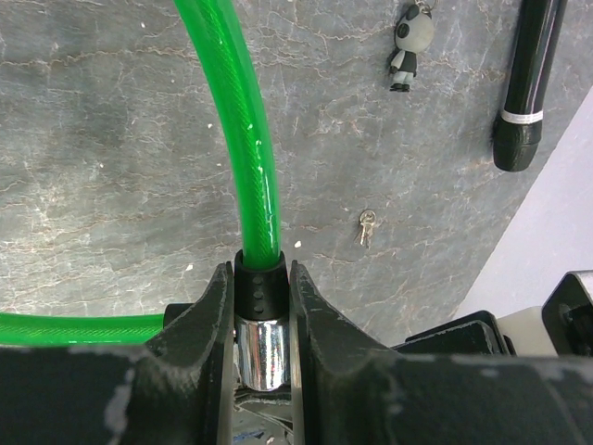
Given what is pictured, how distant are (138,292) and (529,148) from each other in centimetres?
41.9

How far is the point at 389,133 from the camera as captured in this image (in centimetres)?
34.2

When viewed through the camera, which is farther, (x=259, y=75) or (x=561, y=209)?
(x=561, y=209)

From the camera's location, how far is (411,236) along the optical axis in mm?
457

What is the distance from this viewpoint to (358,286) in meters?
0.428

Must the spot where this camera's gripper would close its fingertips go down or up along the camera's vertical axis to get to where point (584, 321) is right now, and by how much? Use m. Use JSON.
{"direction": "down", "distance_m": 0.021}

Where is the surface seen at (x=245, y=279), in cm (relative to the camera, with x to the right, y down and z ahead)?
(-1.6, 1.7, 12.1)

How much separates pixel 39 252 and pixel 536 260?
695 mm

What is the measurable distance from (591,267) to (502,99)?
0.342m

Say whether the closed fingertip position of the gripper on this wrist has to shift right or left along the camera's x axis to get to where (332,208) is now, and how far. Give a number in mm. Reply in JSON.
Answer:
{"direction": "right", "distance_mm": 41}

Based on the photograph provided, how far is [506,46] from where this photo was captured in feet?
1.309

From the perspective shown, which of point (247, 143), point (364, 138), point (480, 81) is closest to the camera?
point (247, 143)

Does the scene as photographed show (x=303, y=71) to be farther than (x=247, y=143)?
Yes

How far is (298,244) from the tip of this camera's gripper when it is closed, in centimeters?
18.2

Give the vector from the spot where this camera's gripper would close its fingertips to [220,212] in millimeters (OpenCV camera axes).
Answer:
(-39, -25, 112)

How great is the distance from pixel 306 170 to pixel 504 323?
0.521 feet

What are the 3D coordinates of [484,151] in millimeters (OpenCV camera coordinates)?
(215, -82, 476)

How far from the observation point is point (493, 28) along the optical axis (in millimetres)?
370

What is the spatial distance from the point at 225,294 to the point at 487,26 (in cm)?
36.9

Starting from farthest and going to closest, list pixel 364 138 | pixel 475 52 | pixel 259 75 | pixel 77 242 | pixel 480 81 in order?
pixel 480 81, pixel 475 52, pixel 364 138, pixel 259 75, pixel 77 242

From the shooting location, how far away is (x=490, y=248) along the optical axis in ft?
2.148

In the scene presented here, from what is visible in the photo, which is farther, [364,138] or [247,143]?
[364,138]

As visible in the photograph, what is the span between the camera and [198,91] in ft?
0.700

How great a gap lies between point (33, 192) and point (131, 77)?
72 millimetres

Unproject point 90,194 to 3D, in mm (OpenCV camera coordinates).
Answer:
(-106, -15, 199)

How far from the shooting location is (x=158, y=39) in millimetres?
188

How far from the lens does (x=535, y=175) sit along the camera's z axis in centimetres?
62.3
